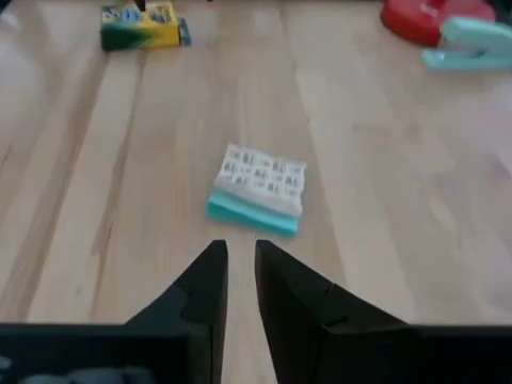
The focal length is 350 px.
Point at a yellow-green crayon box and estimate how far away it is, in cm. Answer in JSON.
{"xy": [134, 28], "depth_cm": 43.5}
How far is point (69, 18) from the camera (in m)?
0.501
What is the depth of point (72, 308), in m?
0.249
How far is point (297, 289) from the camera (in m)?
0.071
